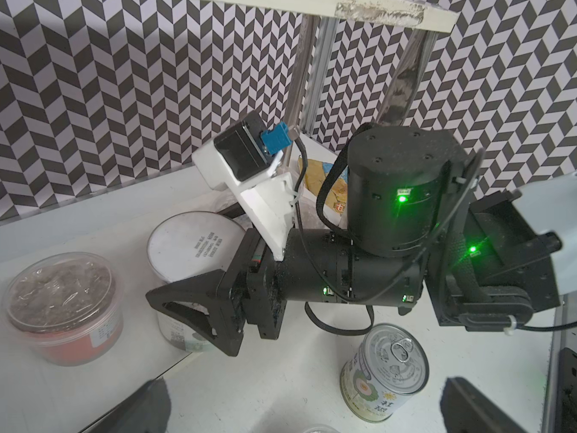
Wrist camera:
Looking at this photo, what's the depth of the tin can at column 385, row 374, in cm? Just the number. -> 29.4
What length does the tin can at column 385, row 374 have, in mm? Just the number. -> 106
